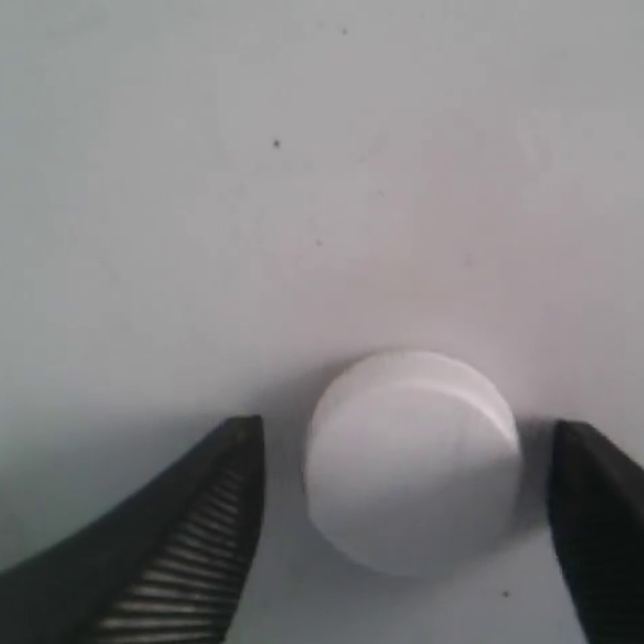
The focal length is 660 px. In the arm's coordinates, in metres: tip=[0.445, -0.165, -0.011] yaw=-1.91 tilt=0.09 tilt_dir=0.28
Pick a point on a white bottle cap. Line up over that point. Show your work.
White bottle cap: pixel (411, 463)
Spot straight below the gripper: (417, 468)
Error right in the picture ≈ 0.000 m
Error up in the picture ≈ 0.007 m
Picture right, in the arm's axes = (cos(yaw), sin(yaw)) = (cos(-1.91), sin(-1.91)) = (-0.333, -0.943)
Picture up, in the arm's axes = (-sin(yaw), cos(yaw)) = (0.943, -0.333)
Move = error right × picture right + error up × picture up = 0.000 × (-0.333, -0.943) + 0.007 × (0.943, -0.333) = (0.007, -0.002) m
Target = tip + move = (0.445, -0.165) + (0.007, -0.002) = (0.452, -0.167) m
Distance to move = √(0.007² + (-0.002)²) = 0.007 m
Lined up before the move (within 0.02 m)? 0.007 < 0.02, so yes
